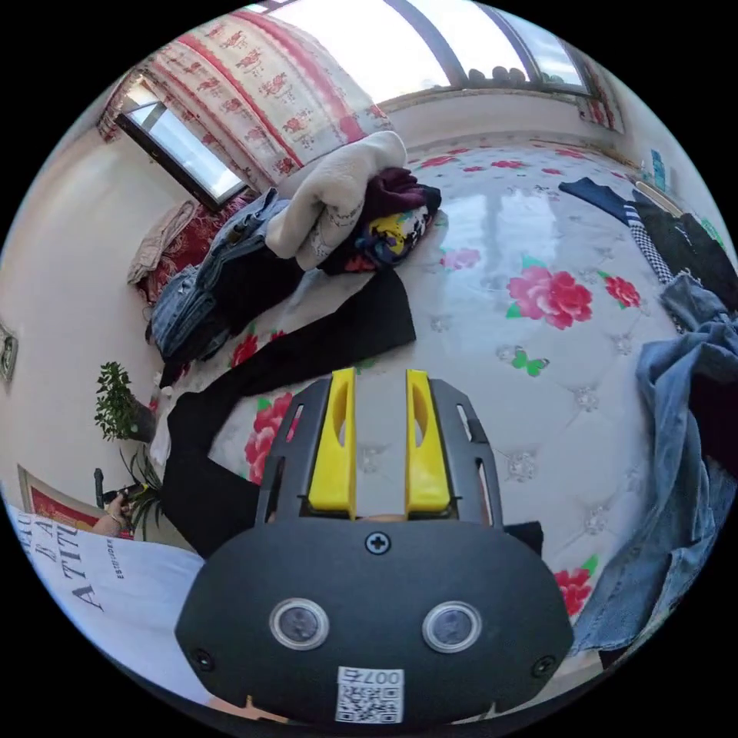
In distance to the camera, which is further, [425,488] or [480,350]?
[480,350]

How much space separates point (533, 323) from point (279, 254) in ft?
1.584

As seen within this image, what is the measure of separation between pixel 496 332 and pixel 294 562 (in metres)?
0.304

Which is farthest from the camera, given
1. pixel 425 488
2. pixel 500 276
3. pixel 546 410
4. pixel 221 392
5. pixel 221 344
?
pixel 221 344

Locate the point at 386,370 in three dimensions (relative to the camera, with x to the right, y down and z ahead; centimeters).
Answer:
(2.5, -1.0, 30.7)

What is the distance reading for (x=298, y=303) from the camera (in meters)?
0.526

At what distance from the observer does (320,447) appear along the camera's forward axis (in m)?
0.076

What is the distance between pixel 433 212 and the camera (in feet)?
1.341

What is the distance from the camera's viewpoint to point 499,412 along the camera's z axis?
0.214 metres

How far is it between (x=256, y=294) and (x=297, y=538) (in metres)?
0.646

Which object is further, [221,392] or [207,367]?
[207,367]

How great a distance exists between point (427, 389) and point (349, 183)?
334 millimetres

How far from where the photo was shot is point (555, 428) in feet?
0.578

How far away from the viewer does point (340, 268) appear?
465 millimetres

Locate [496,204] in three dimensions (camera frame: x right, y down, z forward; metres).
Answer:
(0.313, -0.421, 0.367)

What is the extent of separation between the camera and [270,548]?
0.136 feet

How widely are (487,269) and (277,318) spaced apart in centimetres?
50.7

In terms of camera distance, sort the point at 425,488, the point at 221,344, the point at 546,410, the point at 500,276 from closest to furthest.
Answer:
the point at 425,488, the point at 546,410, the point at 500,276, the point at 221,344

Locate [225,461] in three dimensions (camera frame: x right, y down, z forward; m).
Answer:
(-0.321, 0.189, 0.397)

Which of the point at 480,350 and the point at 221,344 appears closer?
the point at 480,350

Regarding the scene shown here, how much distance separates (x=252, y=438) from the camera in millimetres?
384

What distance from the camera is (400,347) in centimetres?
31.3

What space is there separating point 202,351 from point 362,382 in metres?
0.738
